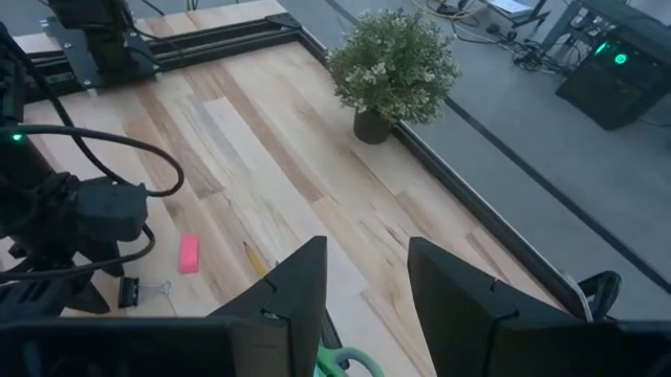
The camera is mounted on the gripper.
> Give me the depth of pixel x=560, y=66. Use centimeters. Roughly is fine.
Maybe 263 centimeters.
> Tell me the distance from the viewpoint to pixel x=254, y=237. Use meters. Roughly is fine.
About 0.47 meters.
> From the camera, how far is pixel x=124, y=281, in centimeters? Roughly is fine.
About 40 centimeters.
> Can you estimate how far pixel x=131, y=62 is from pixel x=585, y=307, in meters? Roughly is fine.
~0.81 meters
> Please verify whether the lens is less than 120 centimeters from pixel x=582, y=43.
no
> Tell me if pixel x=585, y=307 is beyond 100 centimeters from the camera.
no
